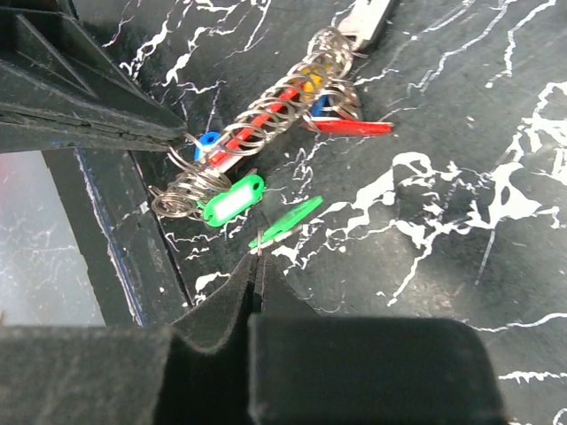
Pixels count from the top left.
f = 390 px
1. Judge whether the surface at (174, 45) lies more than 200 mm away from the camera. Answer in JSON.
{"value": true}
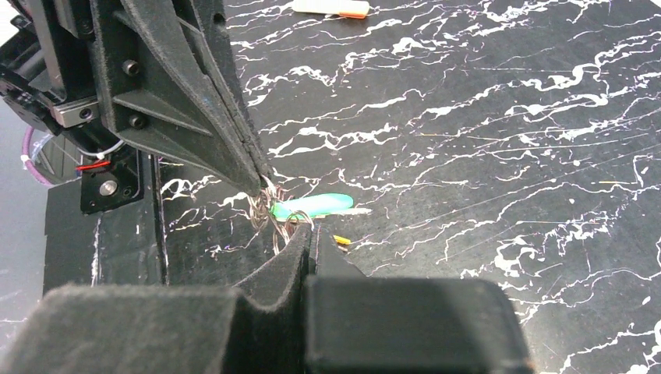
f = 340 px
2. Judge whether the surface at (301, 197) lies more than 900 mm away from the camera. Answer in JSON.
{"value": false}
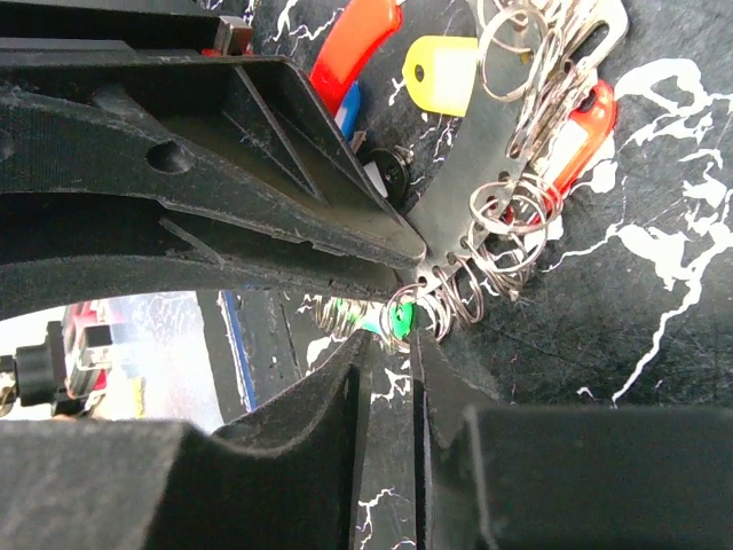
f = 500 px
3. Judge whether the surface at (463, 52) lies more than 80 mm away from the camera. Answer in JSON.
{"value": true}
